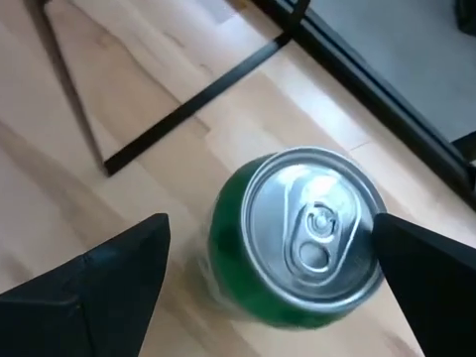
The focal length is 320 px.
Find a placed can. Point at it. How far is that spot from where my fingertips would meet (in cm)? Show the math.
Where the fingertips would meet: at (280, 229), depth ≈ 10.9 cm
Placed can: at (292, 269), depth ≈ 9.5 cm
Forward = object depth − fingertip depth = 9.5 − 10.9 = -1.4 cm
Right of the fingertips ≈ 0.2 cm
Down from the fingertips ≈ 0.9 cm
Distance = √(forward² + right² + down²) = √((-1.4)² + 0.2² + 0.9²) = 1.7 cm
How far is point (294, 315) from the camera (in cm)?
9.4
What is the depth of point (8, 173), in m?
0.19
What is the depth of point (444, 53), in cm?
169.1
